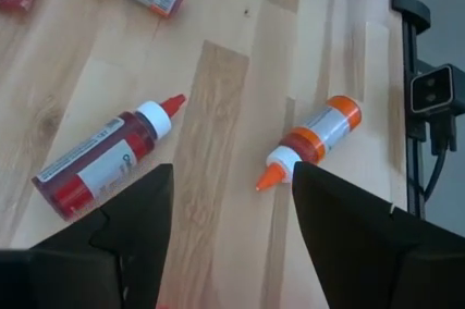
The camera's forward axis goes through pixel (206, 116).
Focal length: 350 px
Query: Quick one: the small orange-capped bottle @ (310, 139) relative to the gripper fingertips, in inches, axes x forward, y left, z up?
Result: [6.9, -2.9, 0.0]
